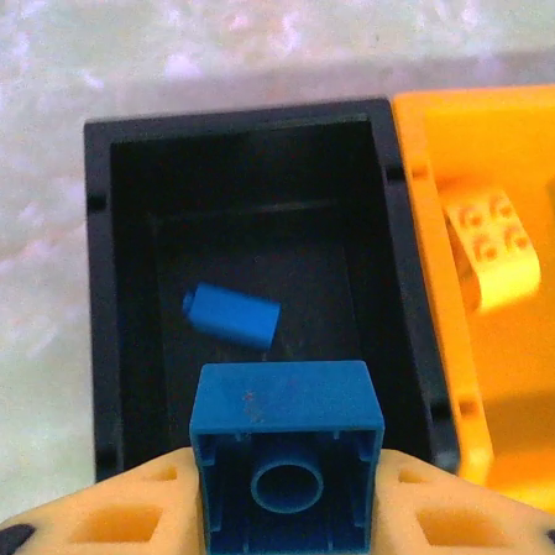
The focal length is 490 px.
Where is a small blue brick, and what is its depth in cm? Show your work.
Position in the image: (233, 314)
Opposite edges: (183, 303), (275, 327)
Size in pixels = sqrt((275 - 183)^2 + (327 - 303)^2) = 95 px
Actual size: about 4.3 cm
Distance from the camera = focal length * actual size / size in pixels = 490 * 4.3 / 95 = 22.2 cm
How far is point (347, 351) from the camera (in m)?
0.24
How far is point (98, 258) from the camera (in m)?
0.17
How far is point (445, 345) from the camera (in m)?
0.17
